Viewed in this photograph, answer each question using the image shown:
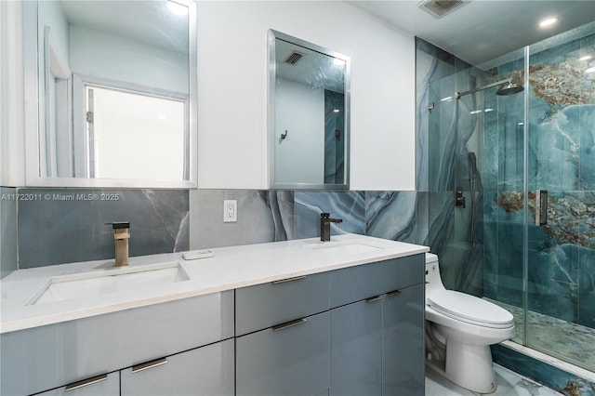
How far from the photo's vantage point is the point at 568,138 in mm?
2252

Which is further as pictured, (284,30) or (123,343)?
(284,30)

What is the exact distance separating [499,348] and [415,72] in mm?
2194

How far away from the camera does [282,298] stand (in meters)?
0.97

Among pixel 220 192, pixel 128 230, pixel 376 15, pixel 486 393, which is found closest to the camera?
pixel 128 230

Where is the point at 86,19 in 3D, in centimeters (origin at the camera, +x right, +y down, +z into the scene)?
(-87, -74, 111)

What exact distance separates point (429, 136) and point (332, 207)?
121cm

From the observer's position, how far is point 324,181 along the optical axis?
1.74 m

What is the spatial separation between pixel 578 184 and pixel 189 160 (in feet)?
9.58

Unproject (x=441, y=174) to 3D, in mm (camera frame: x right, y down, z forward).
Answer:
(1267, -209, 2391)

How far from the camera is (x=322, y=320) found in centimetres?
106

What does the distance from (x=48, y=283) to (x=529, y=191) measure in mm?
3120

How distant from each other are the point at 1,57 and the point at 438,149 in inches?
105

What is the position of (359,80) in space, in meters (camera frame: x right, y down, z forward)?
(0.44, -0.83, 1.92)

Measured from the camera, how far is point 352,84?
189 centimetres

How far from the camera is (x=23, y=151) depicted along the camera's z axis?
1.00 m

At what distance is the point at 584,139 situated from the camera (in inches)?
86.0

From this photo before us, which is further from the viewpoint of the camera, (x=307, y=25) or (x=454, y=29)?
(x=454, y=29)

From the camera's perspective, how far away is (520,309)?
2283 millimetres

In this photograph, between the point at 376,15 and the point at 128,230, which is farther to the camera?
the point at 376,15

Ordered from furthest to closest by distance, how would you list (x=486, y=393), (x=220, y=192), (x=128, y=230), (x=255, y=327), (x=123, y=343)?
(x=486, y=393), (x=220, y=192), (x=128, y=230), (x=255, y=327), (x=123, y=343)

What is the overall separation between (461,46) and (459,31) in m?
0.28

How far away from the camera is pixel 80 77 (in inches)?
43.4
